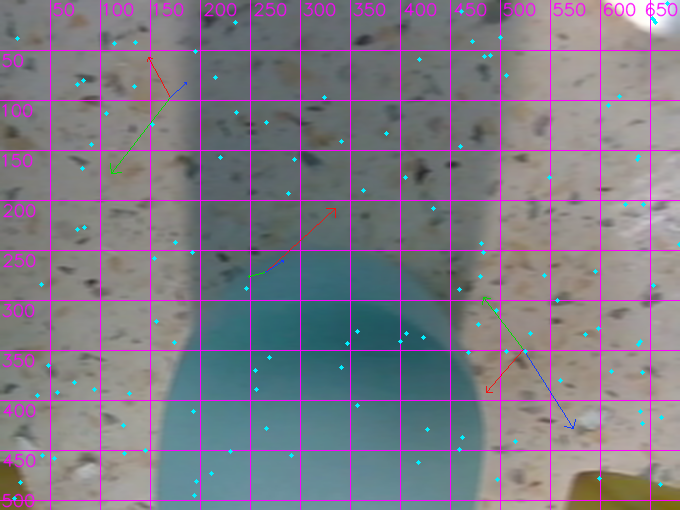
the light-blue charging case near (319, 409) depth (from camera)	8 cm
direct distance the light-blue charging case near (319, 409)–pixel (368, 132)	4 cm
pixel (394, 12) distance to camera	9 cm
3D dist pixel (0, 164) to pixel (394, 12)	6 cm
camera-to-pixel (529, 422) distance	12 cm
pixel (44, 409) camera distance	12 cm
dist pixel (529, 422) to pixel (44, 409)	8 cm
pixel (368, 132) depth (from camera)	10 cm
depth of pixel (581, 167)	10 cm
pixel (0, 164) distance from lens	10 cm
